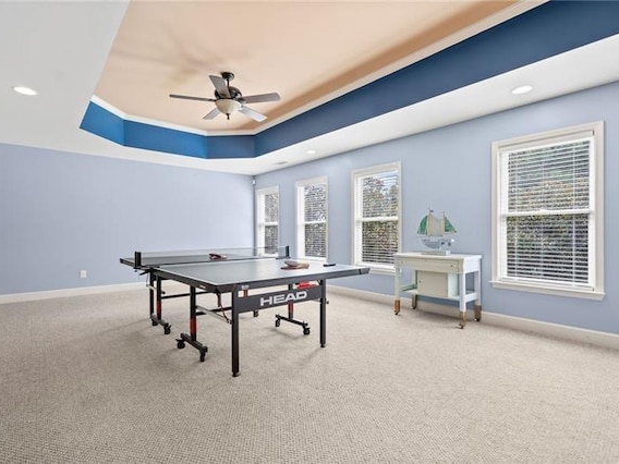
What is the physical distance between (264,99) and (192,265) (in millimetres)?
1988

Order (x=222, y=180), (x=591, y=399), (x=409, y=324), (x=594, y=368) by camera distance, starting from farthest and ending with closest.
(x=222, y=180)
(x=409, y=324)
(x=594, y=368)
(x=591, y=399)

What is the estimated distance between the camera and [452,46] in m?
3.33

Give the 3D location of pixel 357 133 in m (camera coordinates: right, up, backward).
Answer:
(0.67, 1.37, -4.78)

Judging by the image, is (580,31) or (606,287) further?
(606,287)

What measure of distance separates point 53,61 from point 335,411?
3.38m

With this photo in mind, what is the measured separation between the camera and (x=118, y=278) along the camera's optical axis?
6.15 metres

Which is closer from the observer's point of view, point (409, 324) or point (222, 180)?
point (409, 324)

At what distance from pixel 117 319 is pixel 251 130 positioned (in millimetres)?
3838

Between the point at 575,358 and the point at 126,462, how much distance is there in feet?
11.1

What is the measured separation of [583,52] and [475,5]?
0.91 metres

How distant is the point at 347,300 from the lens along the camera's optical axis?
5.43 m

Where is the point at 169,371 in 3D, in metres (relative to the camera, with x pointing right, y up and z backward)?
(-1.10, -1.09, -2.65)

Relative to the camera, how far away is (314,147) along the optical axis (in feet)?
18.2

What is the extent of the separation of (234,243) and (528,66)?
6.27 meters

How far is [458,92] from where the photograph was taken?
3.39 meters

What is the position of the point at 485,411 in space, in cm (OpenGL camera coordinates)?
(106, -108, -209)

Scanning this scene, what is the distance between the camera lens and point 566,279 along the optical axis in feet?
11.6

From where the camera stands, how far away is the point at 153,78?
407 centimetres

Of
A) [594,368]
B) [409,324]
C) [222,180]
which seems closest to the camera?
[594,368]

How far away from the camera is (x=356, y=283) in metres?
5.67

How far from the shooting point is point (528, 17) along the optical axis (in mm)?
2849

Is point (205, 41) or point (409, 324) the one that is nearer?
point (205, 41)
